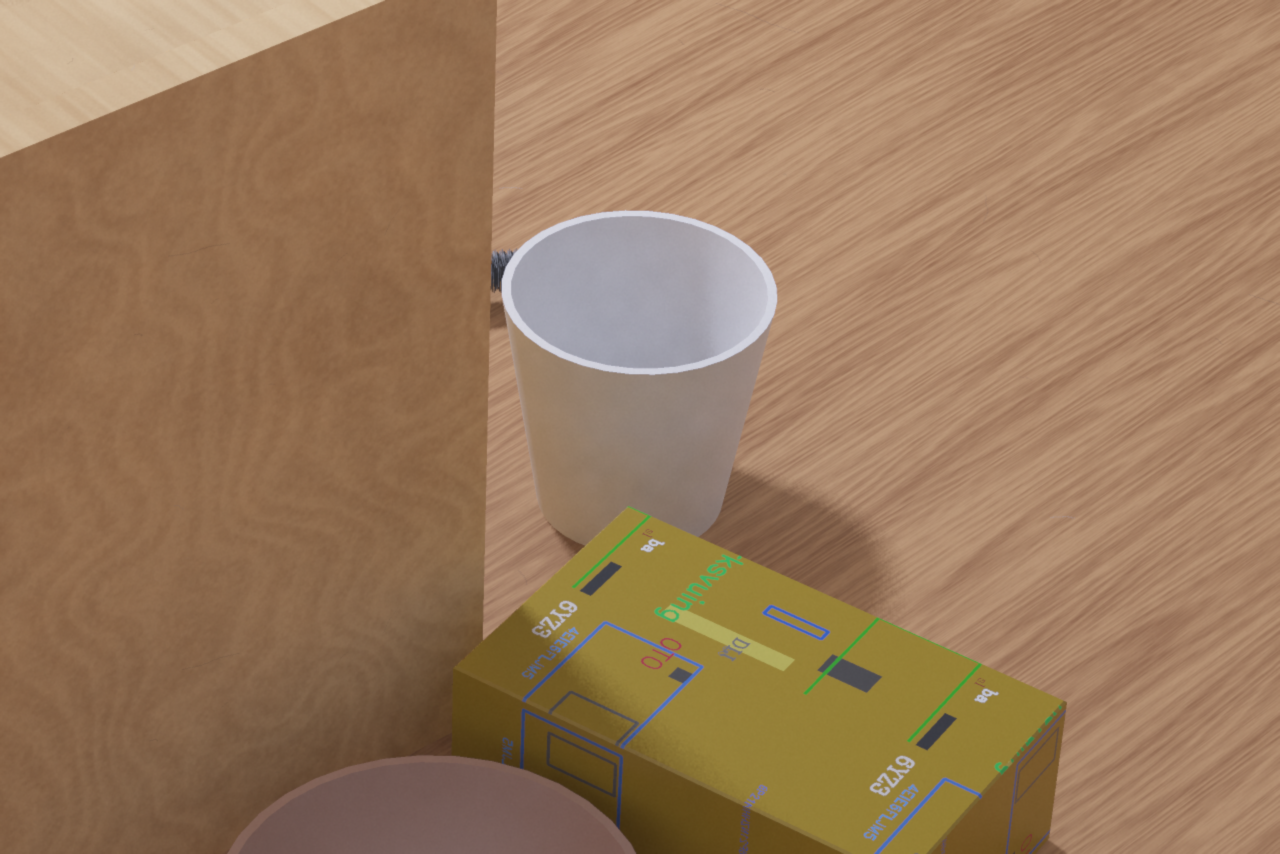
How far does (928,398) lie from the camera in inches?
60.95

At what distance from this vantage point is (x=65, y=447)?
3.987ft

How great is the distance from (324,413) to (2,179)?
16.4 cm

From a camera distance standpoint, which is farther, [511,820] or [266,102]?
[511,820]

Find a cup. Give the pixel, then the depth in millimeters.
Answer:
[635, 320], 1498 millimeters

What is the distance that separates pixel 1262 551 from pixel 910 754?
224mm

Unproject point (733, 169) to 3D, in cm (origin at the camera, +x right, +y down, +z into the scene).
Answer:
(3.5, -9.7, 165.5)

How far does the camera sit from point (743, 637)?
135.4 centimetres

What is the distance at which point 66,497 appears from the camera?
1.226 meters

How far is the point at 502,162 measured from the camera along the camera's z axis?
1652 millimetres

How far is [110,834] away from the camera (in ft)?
4.308

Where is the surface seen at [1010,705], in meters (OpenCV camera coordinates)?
(0.112, 0.084, 1.334)

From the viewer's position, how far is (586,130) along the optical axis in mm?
1671

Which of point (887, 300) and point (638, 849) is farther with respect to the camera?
point (887, 300)

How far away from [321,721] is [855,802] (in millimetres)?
172

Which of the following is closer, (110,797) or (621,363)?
(110,797)

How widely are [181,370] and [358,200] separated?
70mm

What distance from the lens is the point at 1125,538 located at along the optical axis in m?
1.491
